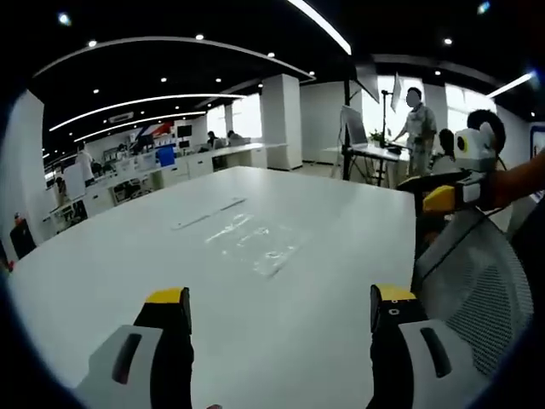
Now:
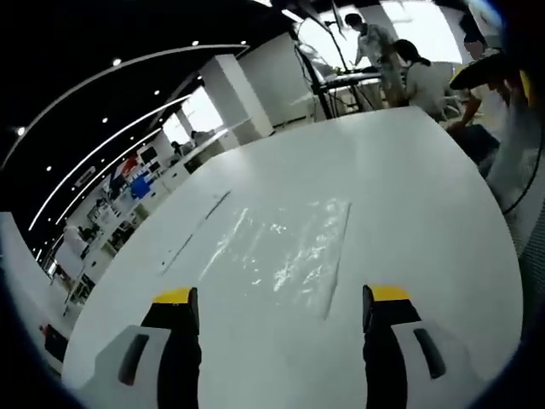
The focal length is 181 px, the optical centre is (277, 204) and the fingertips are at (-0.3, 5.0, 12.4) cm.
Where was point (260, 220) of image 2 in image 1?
[258, 225]
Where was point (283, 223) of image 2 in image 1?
[271, 232]
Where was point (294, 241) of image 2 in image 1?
[272, 244]
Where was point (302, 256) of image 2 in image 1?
[272, 254]
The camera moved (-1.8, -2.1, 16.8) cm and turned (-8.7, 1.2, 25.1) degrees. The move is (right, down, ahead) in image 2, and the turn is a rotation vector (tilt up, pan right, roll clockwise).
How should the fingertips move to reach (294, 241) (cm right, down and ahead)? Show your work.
In image 1: (272, 244)
Lens distortion: small
Without the rotation = (272, 244) rotated by (8.7, -1.2, -25.1) degrees = (280, 216)
Parallax in y = 216 - 241 = -25 px
Pixels from centre = 216 - 204 = 12 px
Depth = (focal length * move down - pixels from centre * move ahead) / parallax = (181 * (-2.1) - 12 * 16.8) / (-25) = (-380.1 - 201.6) / (-25) = -581.7 / (-25) = 23.3 cm
Right of the camera = (x - centre x) * depth / focal length = (294 - 277) * 23.3 / 181 = 2.2 cm
Down from the camera = (y - centre y) * depth / focal length = (241 - 204) * 23.3 / 181 = 4.8 cm
Offset = (right, down, depth) - fingertips = (2.2, 4.8, 23.3) - (-0.3, 5.0, 12.4) = (2.5, -0.2, 10.9) cm
If I closed now, would that point be between the fingertips? no
